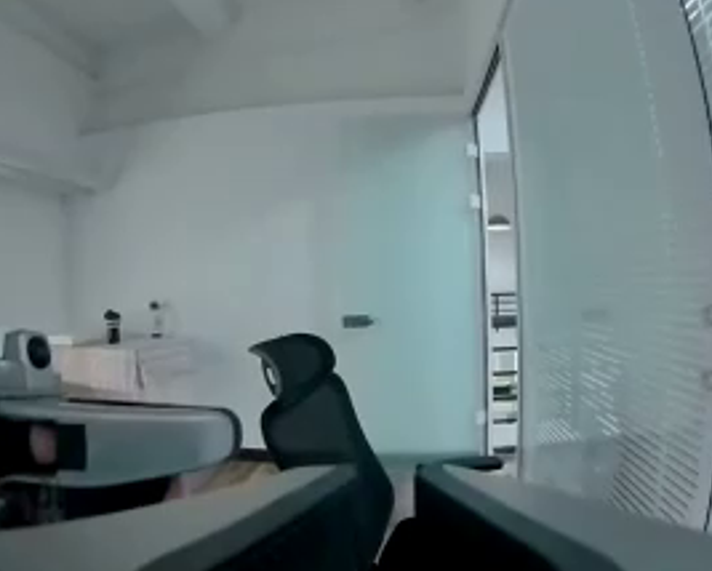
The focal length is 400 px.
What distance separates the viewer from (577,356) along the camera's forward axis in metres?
1.031

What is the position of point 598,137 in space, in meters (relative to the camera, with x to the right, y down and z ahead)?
(0.583, -0.361, 0.837)

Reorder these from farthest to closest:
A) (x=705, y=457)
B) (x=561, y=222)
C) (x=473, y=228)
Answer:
(x=473, y=228), (x=561, y=222), (x=705, y=457)

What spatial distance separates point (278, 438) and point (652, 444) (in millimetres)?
799

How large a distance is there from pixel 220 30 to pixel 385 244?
212.1 cm

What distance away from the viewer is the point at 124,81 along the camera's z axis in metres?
2.949

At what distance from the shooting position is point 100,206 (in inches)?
114.44

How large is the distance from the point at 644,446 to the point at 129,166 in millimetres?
3452

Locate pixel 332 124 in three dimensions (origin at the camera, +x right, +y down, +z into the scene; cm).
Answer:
(-17.7, -110.6, 265.6)

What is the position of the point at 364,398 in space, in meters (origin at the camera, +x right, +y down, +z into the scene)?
(0.045, 0.736, 2.570)

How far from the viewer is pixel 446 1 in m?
2.600

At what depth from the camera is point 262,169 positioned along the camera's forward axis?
2.717 metres

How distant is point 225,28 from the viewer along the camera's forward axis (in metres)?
2.801

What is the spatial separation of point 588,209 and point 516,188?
2.169 feet

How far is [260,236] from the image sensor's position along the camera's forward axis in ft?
8.867

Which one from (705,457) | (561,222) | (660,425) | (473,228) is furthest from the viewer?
(473,228)

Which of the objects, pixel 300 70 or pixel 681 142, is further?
pixel 300 70

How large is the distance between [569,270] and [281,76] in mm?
2532

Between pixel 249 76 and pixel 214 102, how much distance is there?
1.068 feet

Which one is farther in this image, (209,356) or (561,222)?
(209,356)

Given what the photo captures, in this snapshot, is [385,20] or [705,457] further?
[385,20]

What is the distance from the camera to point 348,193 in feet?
8.594

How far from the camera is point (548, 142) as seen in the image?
1173mm
